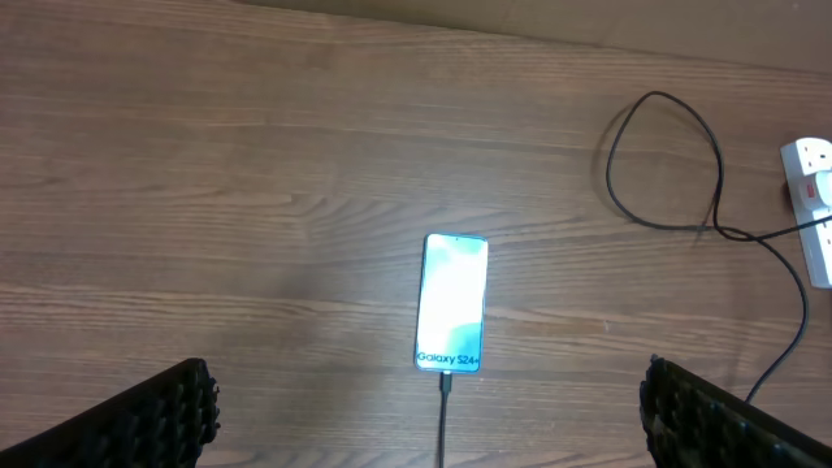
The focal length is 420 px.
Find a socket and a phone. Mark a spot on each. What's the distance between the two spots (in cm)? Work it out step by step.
Socket: pixel (807, 155), depth ≈ 58.1 cm
Phone: pixel (455, 265), depth ≈ 50.3 cm
Gap across the image ≈ 51.8 cm
Depth gap = 58.1 - 50.3 = 7.8 cm
Straight-line distance = √(gap across the image² + depth gap²) = √(51.8² + 7.8²) = 52.4 cm
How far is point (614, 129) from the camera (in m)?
0.578
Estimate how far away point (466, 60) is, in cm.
56.9
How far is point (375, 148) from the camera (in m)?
0.527
